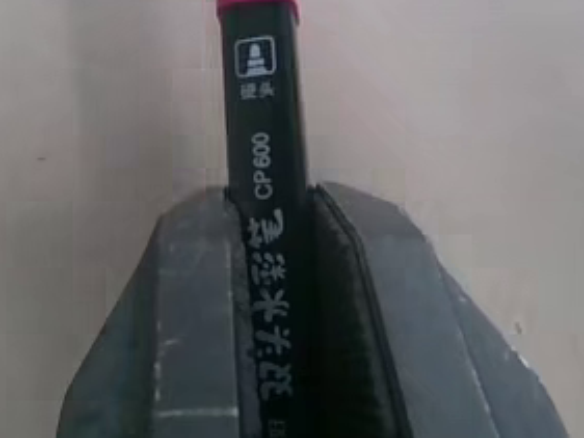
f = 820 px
Comparing the point at x=61, y=432 with the pink pen at pixel x=269, y=192, the nearer to the camera is the point at x=61, y=432.
The point at x=337, y=200 appears at a camera distance of 9.0 centimetres.
Measured from the camera, the closer of the point at x=514, y=262 and the point at x=292, y=364 is the point at x=292, y=364.
From the lens, the point at x=258, y=96 is about 9.5 centimetres away.
Between the point at x=449, y=426 and the point at x=495, y=202, the one that lies farther from the camera is the point at x=495, y=202.
The Euclidean distance from the point at x=292, y=364 to the pink pen at pixel x=269, y=192 measures 1.9 centimetres.
